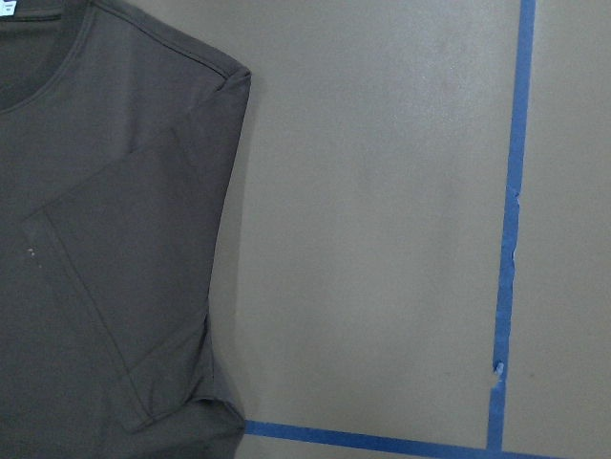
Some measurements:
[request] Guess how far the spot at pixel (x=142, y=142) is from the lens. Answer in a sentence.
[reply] From where the picture was taken, the spot at pixel (x=142, y=142) is about 32.5 cm away.
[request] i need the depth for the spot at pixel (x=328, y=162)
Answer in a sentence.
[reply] The spot at pixel (x=328, y=162) has a depth from the camera of 31.3 cm.
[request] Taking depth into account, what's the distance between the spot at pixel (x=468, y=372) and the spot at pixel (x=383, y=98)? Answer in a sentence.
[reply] The direct distance between the spot at pixel (x=468, y=372) and the spot at pixel (x=383, y=98) works out to 19.7 cm.
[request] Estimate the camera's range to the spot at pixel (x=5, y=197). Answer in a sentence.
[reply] The spot at pixel (x=5, y=197) lies at roughly 33.1 cm from the camera.
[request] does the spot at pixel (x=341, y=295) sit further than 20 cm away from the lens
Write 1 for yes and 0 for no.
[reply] 1
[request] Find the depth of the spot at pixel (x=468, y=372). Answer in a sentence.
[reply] In camera coordinates, the spot at pixel (x=468, y=372) has a depth of 29.6 cm.
